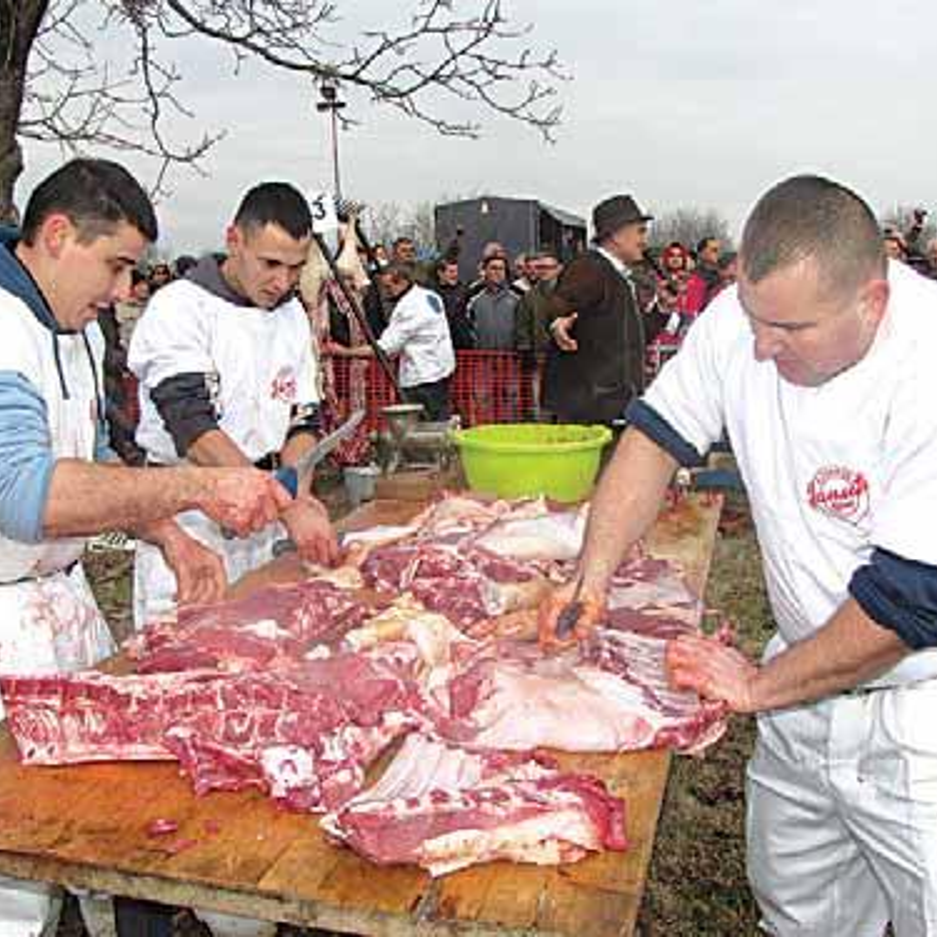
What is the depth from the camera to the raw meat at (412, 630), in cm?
291.0
